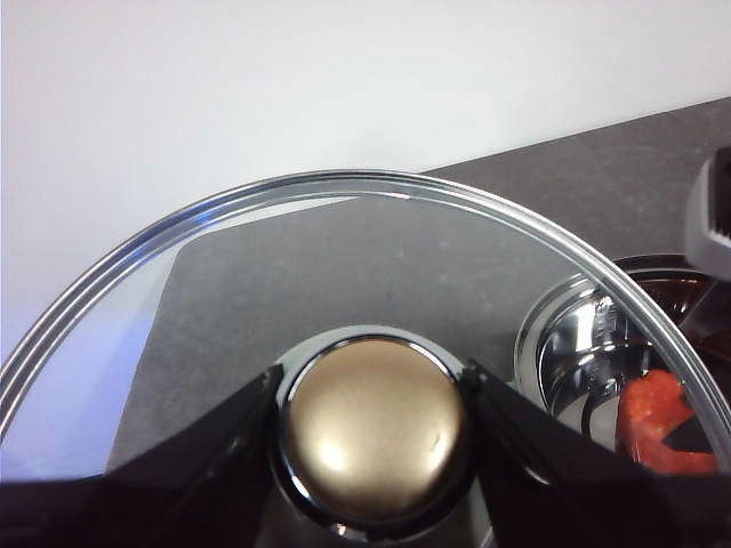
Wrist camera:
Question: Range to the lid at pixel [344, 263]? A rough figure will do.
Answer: Roughly 30 in

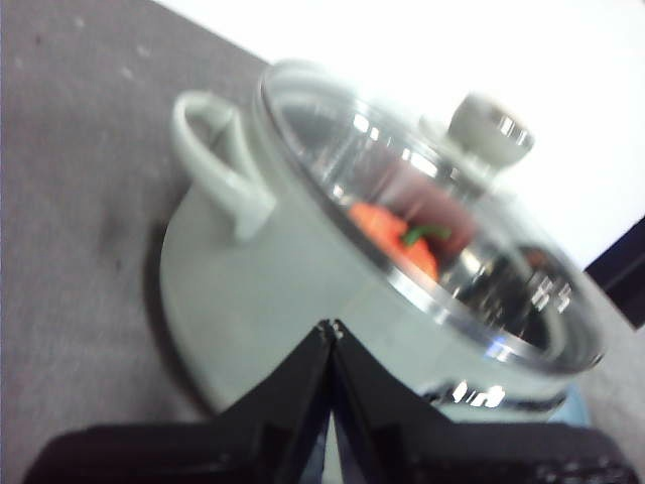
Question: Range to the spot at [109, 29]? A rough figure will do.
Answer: Roughly 20 in

